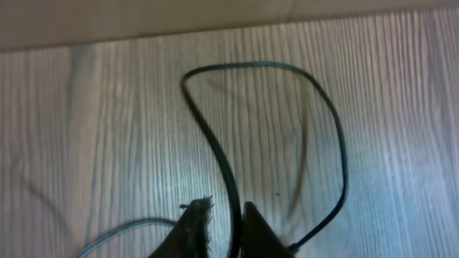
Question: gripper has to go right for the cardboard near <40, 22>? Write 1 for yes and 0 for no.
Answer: 0

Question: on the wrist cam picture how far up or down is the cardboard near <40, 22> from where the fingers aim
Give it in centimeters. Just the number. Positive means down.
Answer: -7.1

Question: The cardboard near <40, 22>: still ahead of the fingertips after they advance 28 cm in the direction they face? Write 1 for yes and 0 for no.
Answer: 0

